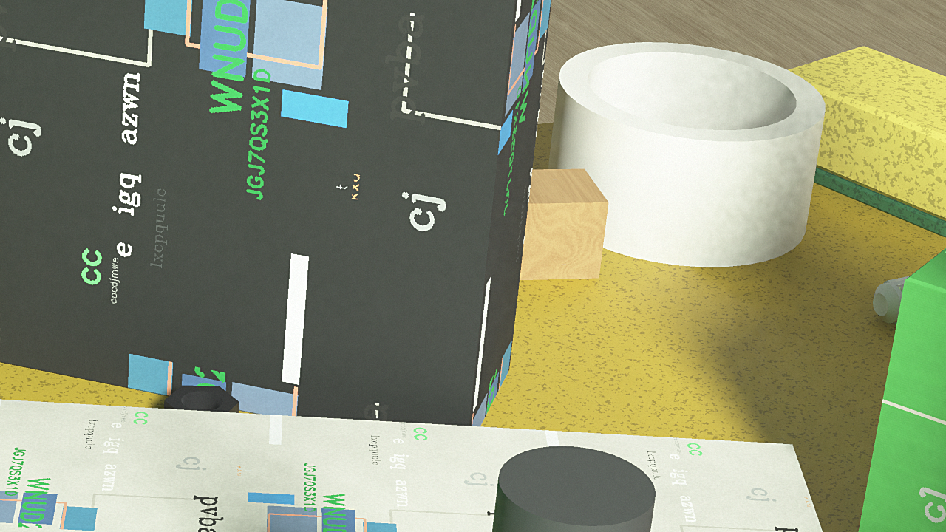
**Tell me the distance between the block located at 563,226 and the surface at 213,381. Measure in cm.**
15.7 cm.

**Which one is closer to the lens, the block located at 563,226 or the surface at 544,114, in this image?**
The block located at 563,226.

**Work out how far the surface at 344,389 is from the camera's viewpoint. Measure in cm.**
77.3 cm.

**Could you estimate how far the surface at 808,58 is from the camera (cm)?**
372.6 cm.

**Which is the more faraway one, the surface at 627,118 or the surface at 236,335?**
The surface at 627,118.

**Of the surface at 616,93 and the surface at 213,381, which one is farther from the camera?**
The surface at 616,93.

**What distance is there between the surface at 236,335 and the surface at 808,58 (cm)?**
302.0 cm.

